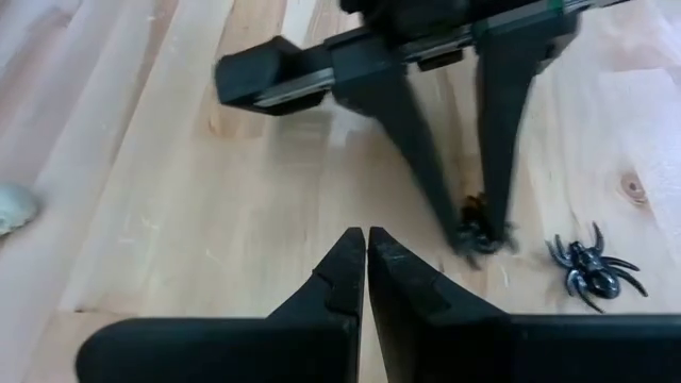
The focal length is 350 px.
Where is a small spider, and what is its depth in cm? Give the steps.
Position in the image: (479, 244)
Opposite edges: (467, 198), (494, 252)
Apparent size = √((494 - 467)² + (252 - 198)²) = 60 px
True size ≈ 2.6 cm
Distance = focal length × true size / apparent size = 350 × 2.6 / 60 = 15.2 cm
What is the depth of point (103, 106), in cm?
21.8
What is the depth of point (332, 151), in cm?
17.7
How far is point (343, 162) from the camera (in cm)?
17.3
